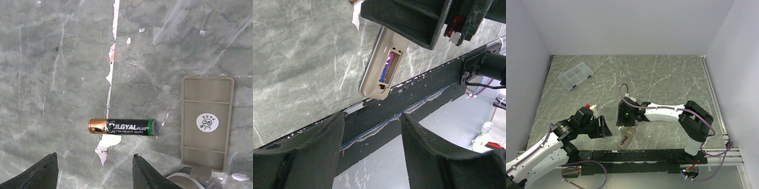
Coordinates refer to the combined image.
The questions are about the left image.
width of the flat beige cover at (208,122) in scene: 0.9 in
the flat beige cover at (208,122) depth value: 5.2 in
